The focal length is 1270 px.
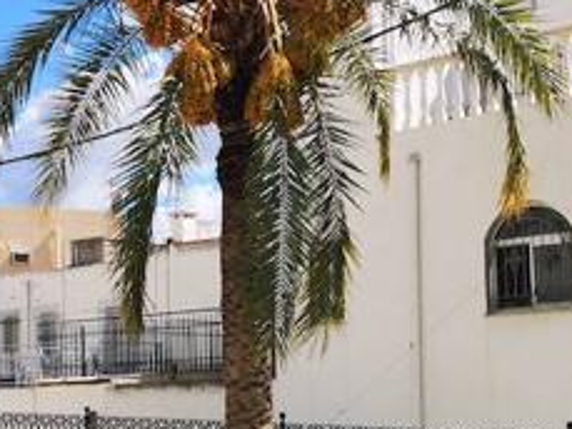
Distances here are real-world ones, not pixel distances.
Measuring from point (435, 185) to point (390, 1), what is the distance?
16.0ft

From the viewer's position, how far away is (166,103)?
11.1 metres

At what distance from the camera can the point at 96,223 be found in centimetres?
4442

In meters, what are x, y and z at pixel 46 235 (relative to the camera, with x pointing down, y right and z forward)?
(0.72, -8.13, 43.08)

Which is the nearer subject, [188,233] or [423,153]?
[423,153]

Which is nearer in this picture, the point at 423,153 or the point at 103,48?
the point at 103,48

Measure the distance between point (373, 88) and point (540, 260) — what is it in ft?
11.7

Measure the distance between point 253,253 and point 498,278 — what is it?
565cm

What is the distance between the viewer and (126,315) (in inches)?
440

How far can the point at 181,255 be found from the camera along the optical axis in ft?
78.8

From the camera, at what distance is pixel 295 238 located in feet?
33.4

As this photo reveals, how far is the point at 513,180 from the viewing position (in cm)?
1052

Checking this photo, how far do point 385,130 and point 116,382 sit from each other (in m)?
9.54

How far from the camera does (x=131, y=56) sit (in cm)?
1108

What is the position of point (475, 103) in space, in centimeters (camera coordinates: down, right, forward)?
(-130, 222, 1500)

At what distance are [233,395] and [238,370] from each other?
0.67 feet

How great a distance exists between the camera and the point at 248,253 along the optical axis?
32.2 ft

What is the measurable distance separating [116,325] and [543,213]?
12623mm

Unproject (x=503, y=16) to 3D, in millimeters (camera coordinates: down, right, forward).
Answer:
(-1555, 1702, 10041)

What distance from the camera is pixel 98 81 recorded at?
430 inches

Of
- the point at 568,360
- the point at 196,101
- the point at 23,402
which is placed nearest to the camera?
the point at 196,101

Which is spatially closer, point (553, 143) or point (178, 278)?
point (553, 143)

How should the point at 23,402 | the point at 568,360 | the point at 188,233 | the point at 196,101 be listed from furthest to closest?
the point at 188,233
the point at 23,402
the point at 568,360
the point at 196,101
